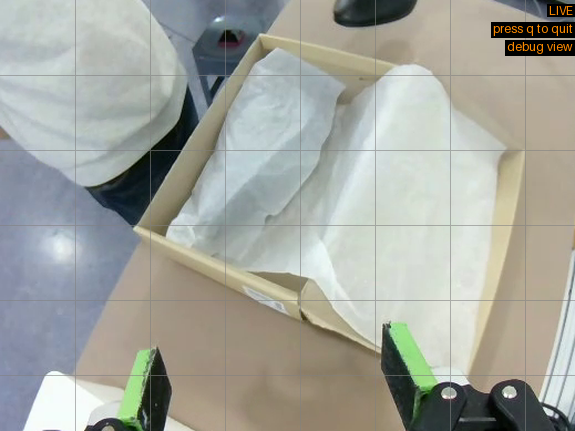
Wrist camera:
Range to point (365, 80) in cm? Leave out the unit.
53.8

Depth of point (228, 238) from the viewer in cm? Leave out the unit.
49.1

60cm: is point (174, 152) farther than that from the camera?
Yep

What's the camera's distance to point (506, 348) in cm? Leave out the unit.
44.6

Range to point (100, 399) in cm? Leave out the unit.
34.9

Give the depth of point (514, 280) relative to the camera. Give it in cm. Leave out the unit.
47.9

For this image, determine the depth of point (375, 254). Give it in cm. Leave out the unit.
42.3

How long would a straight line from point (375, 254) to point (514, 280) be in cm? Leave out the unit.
22.4

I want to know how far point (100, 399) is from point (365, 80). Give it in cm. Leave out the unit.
51.7

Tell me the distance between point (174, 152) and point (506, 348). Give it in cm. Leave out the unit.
70.6

